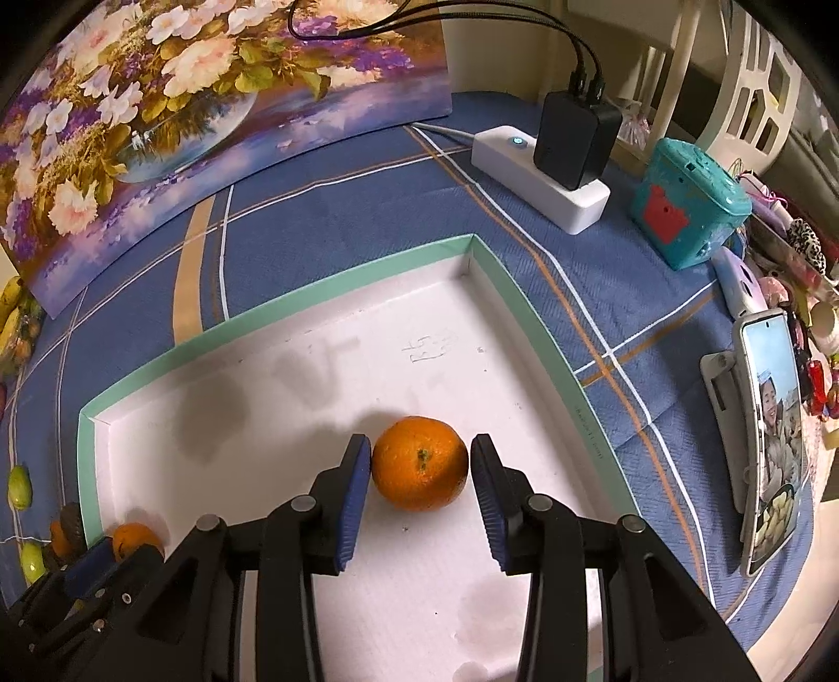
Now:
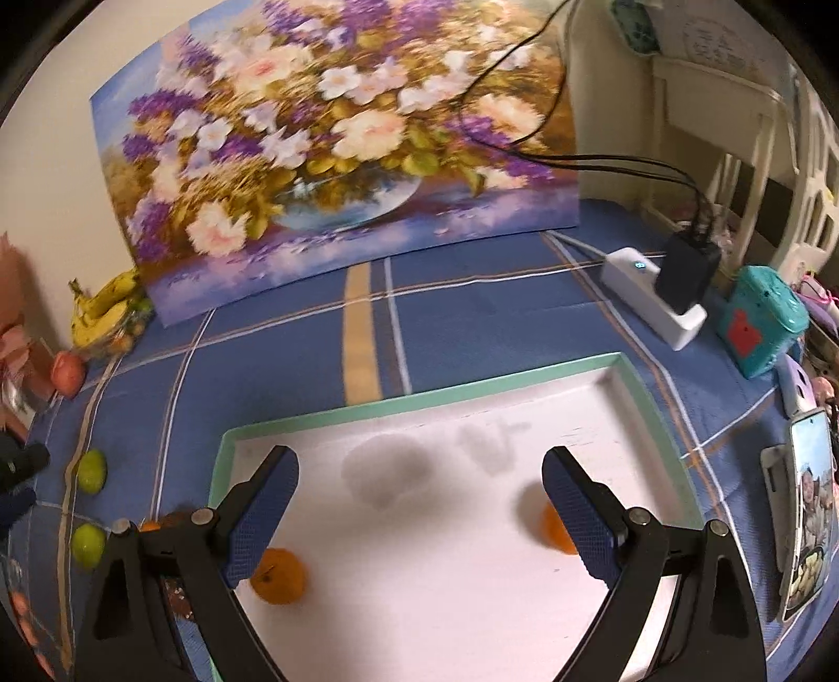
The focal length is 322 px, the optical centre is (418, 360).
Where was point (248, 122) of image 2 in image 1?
[86, 93]
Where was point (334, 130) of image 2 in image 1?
[163, 72]
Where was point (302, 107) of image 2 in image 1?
[132, 61]
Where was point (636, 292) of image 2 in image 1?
[514, 171]
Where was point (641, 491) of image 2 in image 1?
[521, 415]
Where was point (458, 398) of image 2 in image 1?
[265, 321]
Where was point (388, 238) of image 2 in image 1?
[229, 165]
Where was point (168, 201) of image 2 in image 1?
[29, 195]
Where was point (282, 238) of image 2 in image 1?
[129, 195]
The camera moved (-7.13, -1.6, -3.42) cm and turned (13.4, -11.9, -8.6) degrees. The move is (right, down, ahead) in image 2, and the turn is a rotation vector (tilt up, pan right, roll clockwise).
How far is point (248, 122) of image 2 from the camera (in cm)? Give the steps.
In image 1: (86, 93)
Lens distortion: too large to triangulate
Estimated depth ≈ 23.4 cm
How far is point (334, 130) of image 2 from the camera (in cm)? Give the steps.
In image 1: (163, 72)
Lens distortion: too large to triangulate
Estimated depth ≈ 26.0 cm
